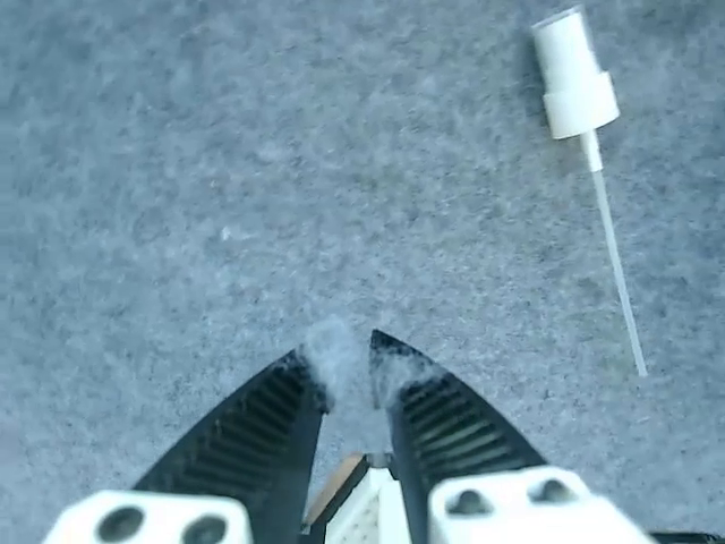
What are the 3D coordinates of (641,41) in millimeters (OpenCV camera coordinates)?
(102, -84, 186)

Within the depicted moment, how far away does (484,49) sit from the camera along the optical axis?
190 mm

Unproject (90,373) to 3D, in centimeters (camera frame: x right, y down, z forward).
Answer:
(-13.2, 4.9, 24.9)

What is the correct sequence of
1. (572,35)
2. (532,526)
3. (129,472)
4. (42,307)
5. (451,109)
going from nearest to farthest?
(532,526)
(572,35)
(451,109)
(42,307)
(129,472)

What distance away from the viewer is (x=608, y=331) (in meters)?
0.23

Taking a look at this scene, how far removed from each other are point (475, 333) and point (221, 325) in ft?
0.38

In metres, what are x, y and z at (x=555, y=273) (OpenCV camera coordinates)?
(0.083, 0.001, 0.221)

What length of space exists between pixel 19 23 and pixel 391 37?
5.54 inches

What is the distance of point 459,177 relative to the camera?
207 mm

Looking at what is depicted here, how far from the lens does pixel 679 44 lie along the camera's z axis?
18.6 cm

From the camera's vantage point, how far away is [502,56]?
7.49 inches

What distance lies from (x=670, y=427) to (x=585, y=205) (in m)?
0.12

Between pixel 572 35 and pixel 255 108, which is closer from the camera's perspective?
pixel 572 35

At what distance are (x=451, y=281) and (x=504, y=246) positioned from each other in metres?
0.03

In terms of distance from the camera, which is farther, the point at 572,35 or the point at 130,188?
the point at 130,188

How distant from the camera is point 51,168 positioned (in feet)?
0.70

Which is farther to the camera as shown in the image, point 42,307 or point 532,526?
point 42,307

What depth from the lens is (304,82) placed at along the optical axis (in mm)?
196

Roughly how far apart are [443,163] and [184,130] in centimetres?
10.4

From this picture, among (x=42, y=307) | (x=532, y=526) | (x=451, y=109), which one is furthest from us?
(x=42, y=307)

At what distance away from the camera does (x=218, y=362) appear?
244mm

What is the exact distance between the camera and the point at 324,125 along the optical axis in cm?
20.2

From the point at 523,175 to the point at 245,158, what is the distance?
113 millimetres
